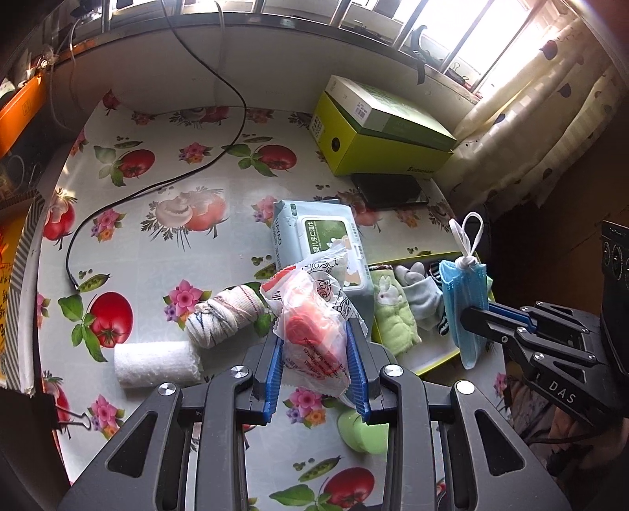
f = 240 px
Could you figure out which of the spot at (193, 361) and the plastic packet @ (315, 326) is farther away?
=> the spot at (193, 361)
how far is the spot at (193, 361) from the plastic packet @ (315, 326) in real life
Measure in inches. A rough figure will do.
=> around 7in
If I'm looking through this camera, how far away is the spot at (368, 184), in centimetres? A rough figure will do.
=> around 41cm
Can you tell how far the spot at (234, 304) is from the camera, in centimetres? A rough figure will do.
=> around 23cm
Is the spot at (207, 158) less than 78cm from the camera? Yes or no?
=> yes
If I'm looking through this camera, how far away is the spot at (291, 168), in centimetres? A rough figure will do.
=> around 38cm
